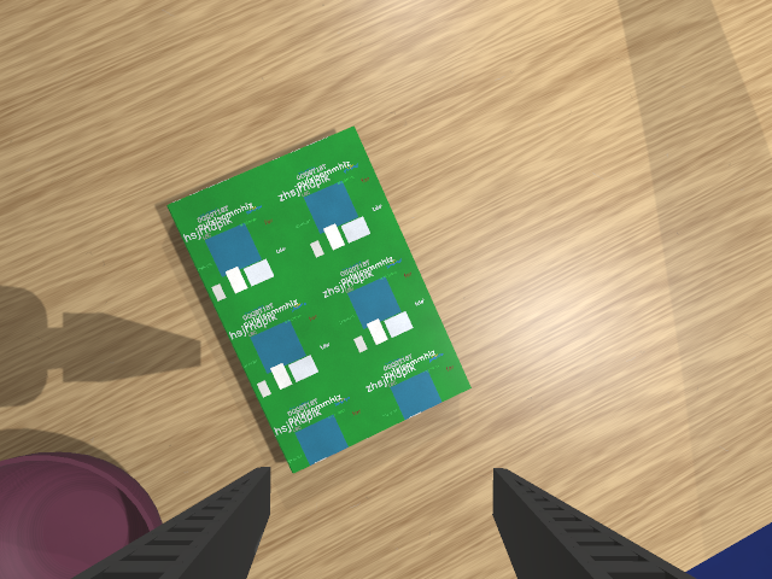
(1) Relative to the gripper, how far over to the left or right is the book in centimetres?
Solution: Left: 4.0 cm.
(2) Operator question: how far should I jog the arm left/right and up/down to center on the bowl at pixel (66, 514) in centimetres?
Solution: Left: 21.3 cm; down: 9.9 cm.
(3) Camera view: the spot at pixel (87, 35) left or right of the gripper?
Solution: Left.
